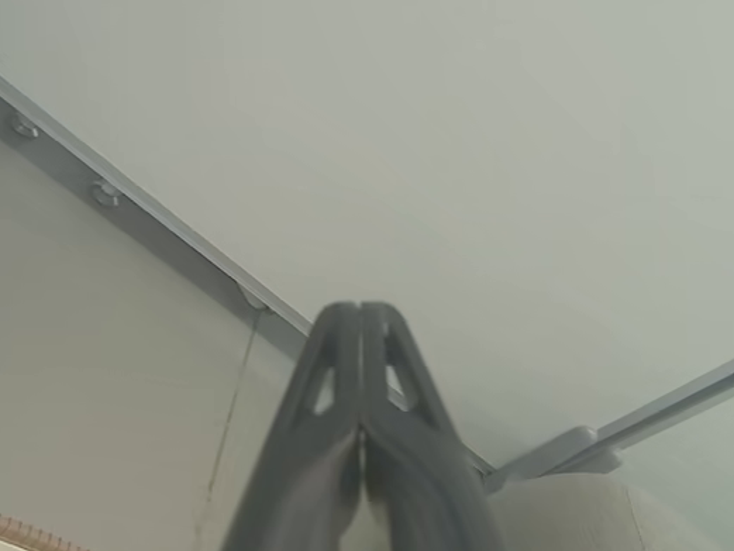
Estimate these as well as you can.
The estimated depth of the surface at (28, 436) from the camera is 0.584 m.
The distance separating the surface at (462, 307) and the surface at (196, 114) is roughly 0.395 m.
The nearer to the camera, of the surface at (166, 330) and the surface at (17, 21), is the surface at (17, 21).
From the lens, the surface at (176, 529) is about 0.646 m away.
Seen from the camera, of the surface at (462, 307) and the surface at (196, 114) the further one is the surface at (462, 307).
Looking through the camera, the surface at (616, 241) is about 0.786 m away.
